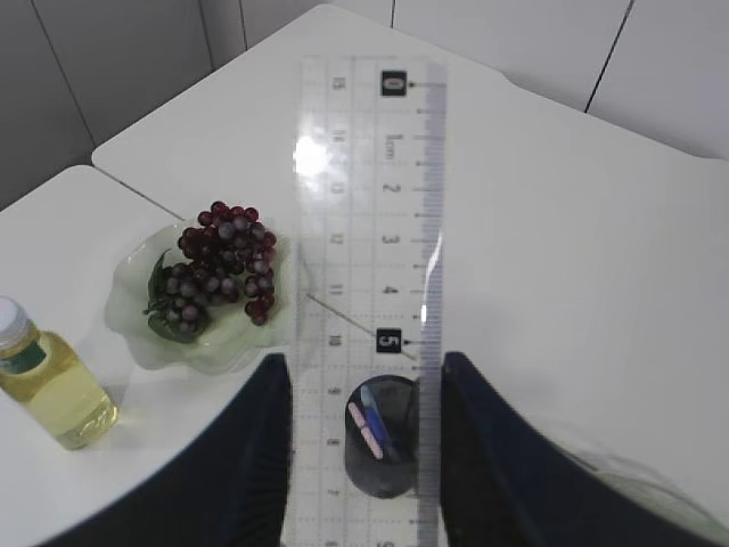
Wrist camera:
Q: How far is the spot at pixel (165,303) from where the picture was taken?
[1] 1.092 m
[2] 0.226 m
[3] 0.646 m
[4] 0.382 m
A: [3] 0.646 m
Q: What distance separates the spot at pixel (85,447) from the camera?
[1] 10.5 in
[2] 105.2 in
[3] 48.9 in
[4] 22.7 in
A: [4] 22.7 in
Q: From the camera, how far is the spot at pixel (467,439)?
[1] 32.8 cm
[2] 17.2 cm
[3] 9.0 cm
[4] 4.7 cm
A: [3] 9.0 cm
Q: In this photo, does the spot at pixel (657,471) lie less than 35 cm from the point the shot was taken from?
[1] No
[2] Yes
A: [1] No
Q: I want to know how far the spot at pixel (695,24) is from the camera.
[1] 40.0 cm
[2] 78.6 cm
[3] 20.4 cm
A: [2] 78.6 cm
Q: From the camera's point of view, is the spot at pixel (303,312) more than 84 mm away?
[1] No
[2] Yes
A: [2] Yes
